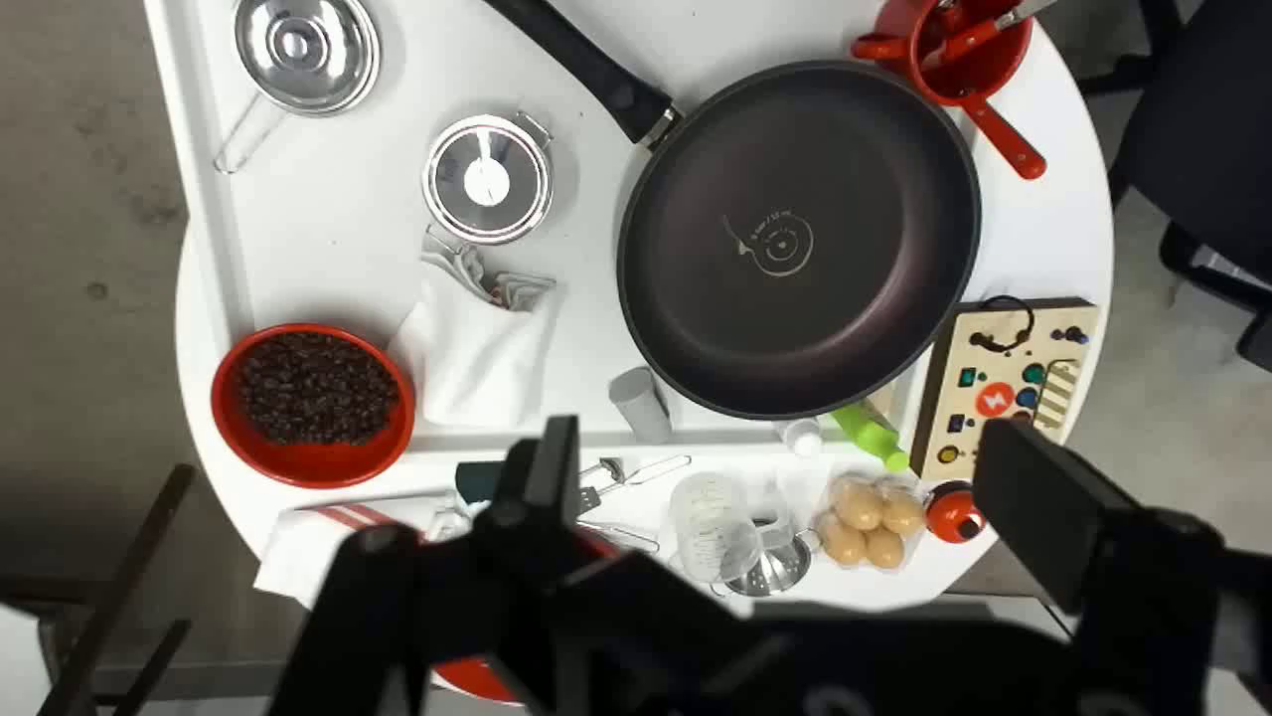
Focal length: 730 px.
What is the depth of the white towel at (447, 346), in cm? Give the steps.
Real size: about 13.4 cm
Edge pixels: (395, 335), (542, 367)
Apparent size = sqrt((542 - 395)^2 + (367 - 335)^2) = 150 px
Depth = focal length * real size / apparent size = 730 * 13.4 / 150 = 65.2 cm
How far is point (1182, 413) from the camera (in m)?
1.719
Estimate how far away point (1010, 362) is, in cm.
70.9
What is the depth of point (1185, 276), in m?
1.077
